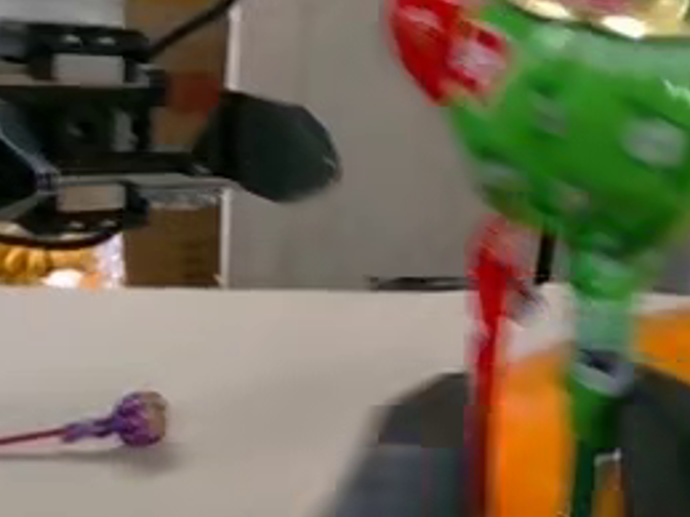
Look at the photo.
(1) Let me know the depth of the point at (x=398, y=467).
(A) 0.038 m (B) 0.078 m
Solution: (B) 0.078 m
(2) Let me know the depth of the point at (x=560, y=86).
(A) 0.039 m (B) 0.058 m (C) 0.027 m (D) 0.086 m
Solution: (D) 0.086 m
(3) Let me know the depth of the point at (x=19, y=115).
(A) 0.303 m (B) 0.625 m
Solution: (A) 0.303 m
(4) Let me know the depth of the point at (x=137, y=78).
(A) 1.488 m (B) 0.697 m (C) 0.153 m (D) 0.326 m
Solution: (D) 0.326 m
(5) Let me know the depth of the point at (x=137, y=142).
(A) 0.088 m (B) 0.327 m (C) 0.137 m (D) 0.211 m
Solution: (B) 0.327 m
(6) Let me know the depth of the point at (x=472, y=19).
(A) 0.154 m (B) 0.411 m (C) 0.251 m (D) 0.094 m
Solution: (D) 0.094 m
